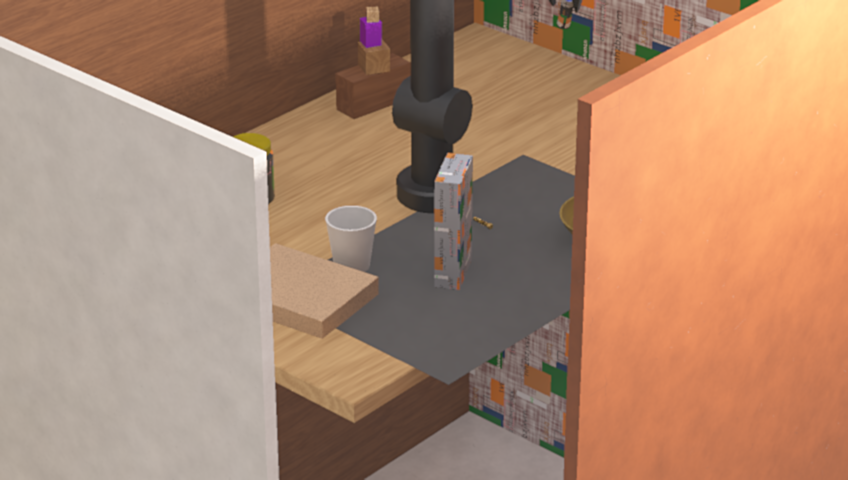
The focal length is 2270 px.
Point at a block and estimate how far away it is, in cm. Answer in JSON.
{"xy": [369, 88], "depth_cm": 368.0}
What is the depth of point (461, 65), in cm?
386.1
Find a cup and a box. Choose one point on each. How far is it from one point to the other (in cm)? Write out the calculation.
Cup: pixel (351, 236), depth ≈ 321.5 cm
Box: pixel (453, 221), depth ≈ 316.7 cm
Difference in the image plane ≈ 14.5 cm
Depth difference = 321.5 - 316.7 = 4.8 cm
Total distance = sqrt(difference in the image plane^2 + depth difference^2) = sqrt(14.5^2 + 4.8^2) = 15.3 cm
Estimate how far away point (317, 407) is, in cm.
404.7
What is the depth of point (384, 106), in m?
3.719
